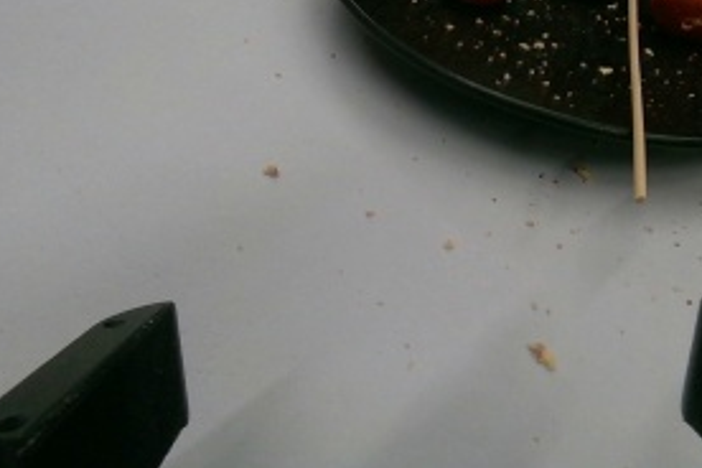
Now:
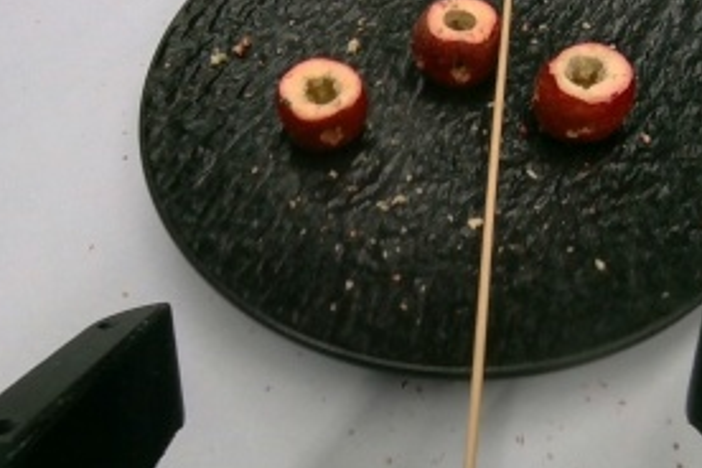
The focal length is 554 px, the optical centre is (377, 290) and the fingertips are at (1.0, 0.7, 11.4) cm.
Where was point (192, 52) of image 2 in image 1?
out of view
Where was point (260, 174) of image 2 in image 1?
[419, 4]
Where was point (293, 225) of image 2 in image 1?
[449, 39]
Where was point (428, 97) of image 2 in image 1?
out of view
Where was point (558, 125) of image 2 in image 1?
[676, 16]
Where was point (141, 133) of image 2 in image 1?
out of view
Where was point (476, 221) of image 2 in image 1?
[607, 70]
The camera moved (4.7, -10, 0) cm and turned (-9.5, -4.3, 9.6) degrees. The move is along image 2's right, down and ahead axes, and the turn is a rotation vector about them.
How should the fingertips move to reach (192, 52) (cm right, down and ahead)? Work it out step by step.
Match in image 1: out of view, so can't triangulate
Depth ≈ 19.6 cm
Right of the camera = (x − centre x) × depth ÷ focal length = (192 − 377) × 19.6 ÷ 554 = -6.5 cm
Down from the camera = (y − centre y) × depth ÷ focal length = (52 − 290) × 19.6 ÷ 554 = -8.4 cm
From the fingertips = (right, down, depth) − fingertips = (-6.5, -8.4, 19.6) − (1.0, 0.7, 11.4) = (-7.5, -9.1, 8.2) cm
Between the fingers? no
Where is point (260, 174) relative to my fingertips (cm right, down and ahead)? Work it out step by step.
Match in image 1: (419, 4)
Lens distortion: small
Corrected for the turn = (419, 4) rotated by (9.5, 4.3, -9.6) degrees = (406, -134)
Disparity in y = -134 − 174 = -308 px
Pixels from centre = -134 − 290 = -424 px
Depth = (focal length × move down − pixels from centre × move ahead) ÷ disparity = (554 × (-10) − (-424) × 0) ÷ (-308) = (-5540 − 0) ÷ (-308) = -5540 ÷ (-308) = 18.0 cm
Right of the camera = (x − centre x) × depth ÷ focal length = (260 − 377) × 18.0 ÷ 554 = -3.8 cm
Down from the camera = (y − centre y) × depth ÷ focal length = (174 − 290) × 18.0 ÷ 554 = -3.8 cm
From the fingertips = (right, down, depth) − fingertips = (-3.8, -3.8, 18.0) − (1.0, 0.7, 11.4) = (-4.8, -4.5, 6.6) cm
Between the fingers? no
